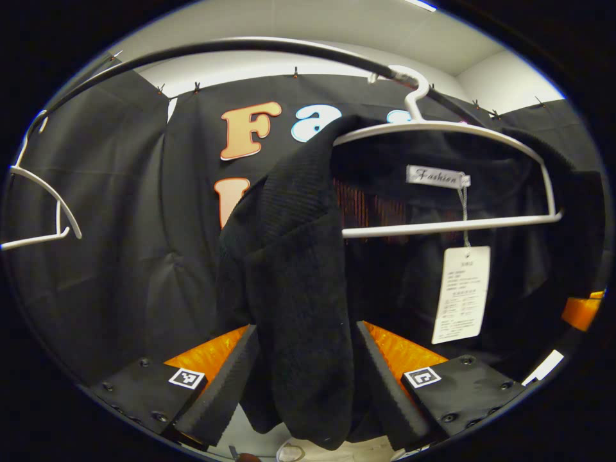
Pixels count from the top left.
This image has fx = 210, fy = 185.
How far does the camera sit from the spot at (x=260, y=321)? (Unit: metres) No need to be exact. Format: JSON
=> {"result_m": 0.13}
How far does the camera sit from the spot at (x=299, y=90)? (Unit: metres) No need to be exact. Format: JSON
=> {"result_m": 0.86}
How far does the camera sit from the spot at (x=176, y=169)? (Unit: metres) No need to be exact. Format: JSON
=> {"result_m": 0.82}
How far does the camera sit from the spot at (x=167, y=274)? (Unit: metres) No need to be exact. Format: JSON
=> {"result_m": 0.75}
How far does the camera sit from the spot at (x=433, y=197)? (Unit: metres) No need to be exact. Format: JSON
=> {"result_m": 0.15}
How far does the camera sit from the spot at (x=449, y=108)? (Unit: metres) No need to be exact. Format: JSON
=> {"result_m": 0.82}
